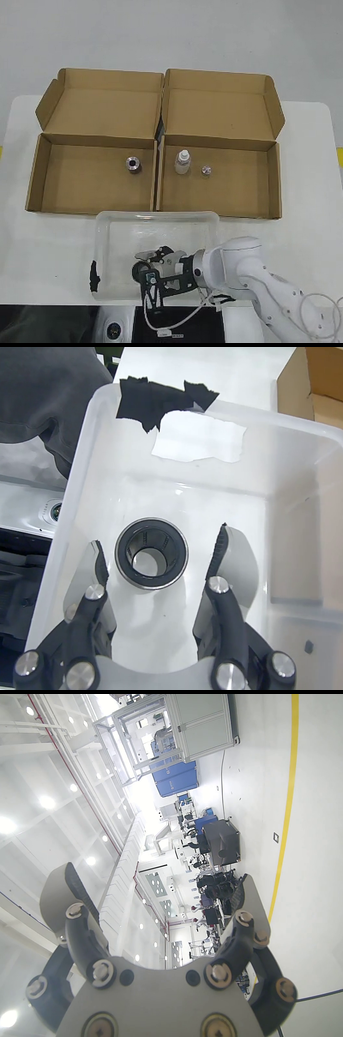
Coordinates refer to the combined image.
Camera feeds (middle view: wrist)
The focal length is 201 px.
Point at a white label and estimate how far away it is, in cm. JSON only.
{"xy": [201, 439], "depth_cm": 16.5}
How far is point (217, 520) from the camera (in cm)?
22.2
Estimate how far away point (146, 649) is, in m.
0.188
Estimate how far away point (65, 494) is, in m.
0.115
